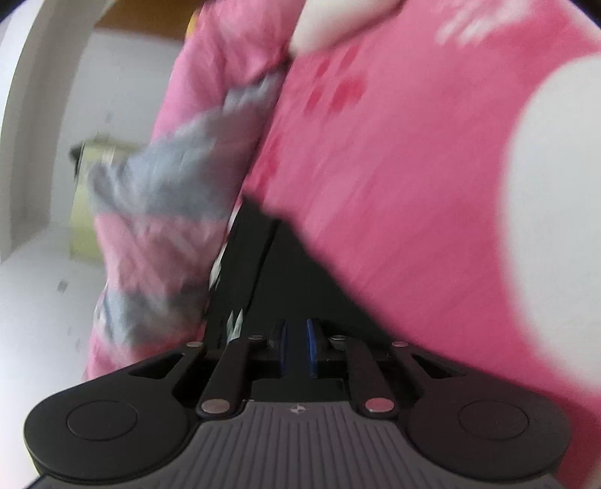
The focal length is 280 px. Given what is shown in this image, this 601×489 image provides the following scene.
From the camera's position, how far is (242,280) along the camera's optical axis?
14.57 inches

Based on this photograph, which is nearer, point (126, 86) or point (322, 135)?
point (322, 135)

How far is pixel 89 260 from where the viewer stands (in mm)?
2072

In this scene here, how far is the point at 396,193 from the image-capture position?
0.444ft

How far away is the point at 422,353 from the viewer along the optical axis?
3.39 inches

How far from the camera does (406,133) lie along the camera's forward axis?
0.446 ft

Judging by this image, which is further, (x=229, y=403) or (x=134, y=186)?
(x=134, y=186)

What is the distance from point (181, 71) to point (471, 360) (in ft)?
2.293

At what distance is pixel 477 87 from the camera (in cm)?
8.9

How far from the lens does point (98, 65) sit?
1.575 m

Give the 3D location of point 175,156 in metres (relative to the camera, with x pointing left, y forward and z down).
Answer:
(0.242, 0.492, -0.200)

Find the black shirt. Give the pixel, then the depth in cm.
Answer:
(286, 271), 24.4 cm

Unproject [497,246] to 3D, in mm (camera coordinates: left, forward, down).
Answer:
(-66, 77, -4)

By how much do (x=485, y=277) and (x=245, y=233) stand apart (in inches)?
14.61

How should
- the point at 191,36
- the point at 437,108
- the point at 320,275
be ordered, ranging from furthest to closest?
the point at 191,36 > the point at 320,275 > the point at 437,108

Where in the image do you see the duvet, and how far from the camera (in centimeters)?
(169, 181), 51.2 centimeters

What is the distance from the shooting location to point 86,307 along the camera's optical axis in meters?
1.683

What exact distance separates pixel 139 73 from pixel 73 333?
7.098 feet

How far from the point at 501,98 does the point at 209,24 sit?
64.9cm
